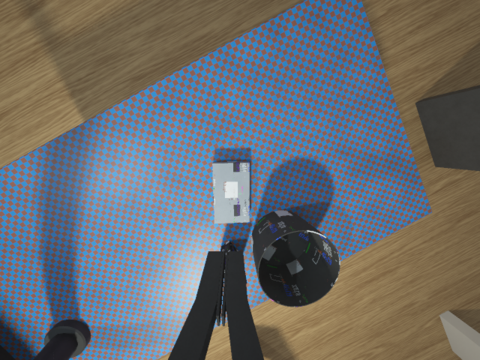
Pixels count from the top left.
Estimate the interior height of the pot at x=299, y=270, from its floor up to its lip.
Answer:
0.12 metres.
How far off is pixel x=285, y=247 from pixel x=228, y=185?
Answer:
0.21 metres.
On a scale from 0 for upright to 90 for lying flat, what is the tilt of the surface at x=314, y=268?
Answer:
3°.
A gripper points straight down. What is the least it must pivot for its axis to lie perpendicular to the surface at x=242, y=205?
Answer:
0°.
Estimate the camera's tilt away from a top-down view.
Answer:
11°.
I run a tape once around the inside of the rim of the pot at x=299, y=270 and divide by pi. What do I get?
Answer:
0.15 metres.
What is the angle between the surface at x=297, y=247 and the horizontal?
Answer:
0°.
